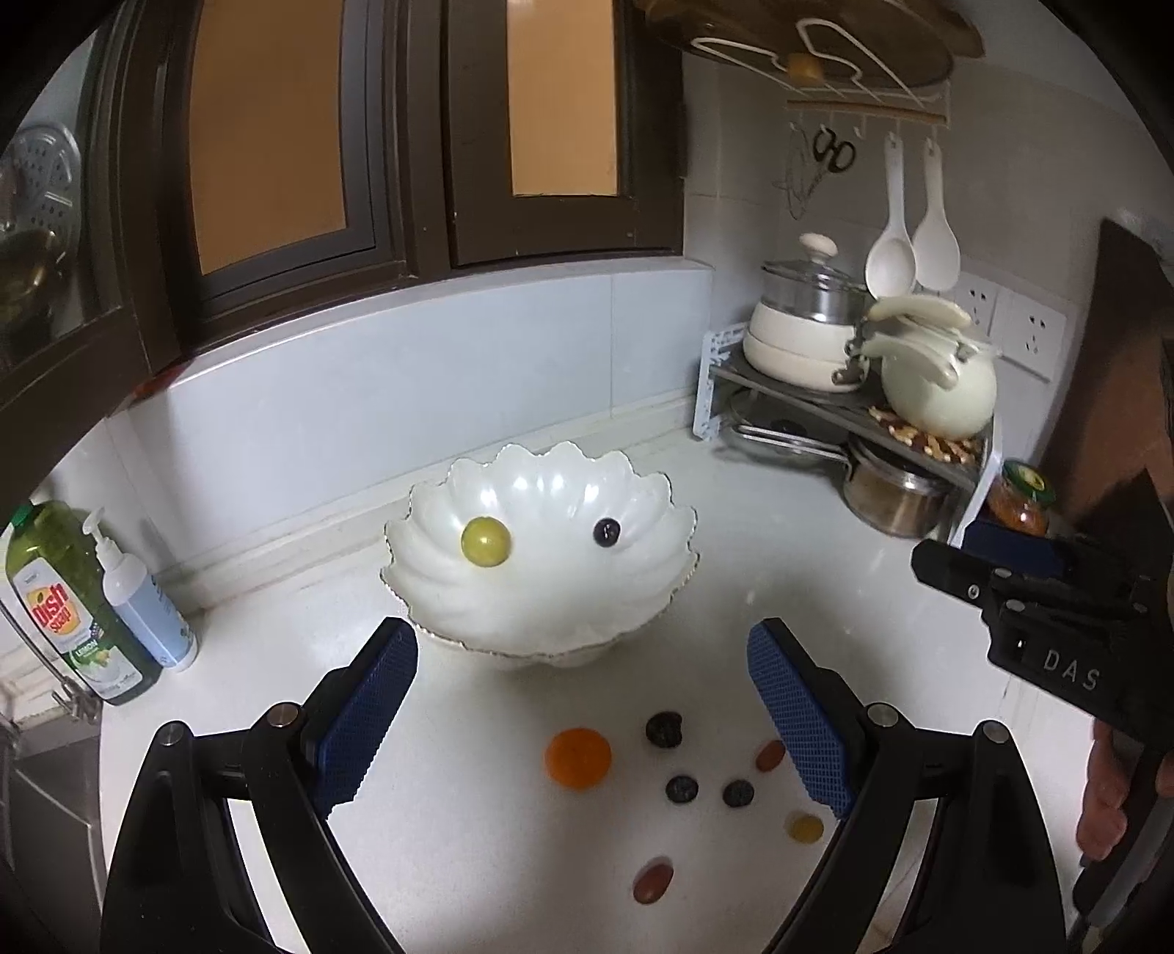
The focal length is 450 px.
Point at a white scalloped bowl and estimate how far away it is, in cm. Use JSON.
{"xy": [539, 587], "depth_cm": 41.9}
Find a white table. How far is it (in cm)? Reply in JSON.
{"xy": [844, 558], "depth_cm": 44.4}
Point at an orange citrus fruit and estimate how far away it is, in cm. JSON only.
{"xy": [578, 756], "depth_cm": 26.1}
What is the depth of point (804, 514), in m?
0.511
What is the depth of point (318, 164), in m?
0.354
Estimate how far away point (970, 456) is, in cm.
37.4
